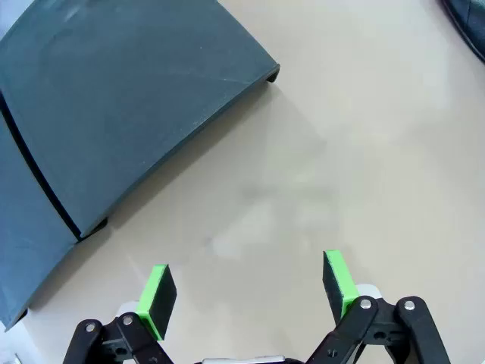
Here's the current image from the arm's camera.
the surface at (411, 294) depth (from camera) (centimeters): 21.5
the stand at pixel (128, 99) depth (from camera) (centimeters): 19.8
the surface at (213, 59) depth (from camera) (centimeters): 19.5
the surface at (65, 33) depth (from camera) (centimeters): 19.0
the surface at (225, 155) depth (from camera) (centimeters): 25.7
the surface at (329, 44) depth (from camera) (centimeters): 25.1
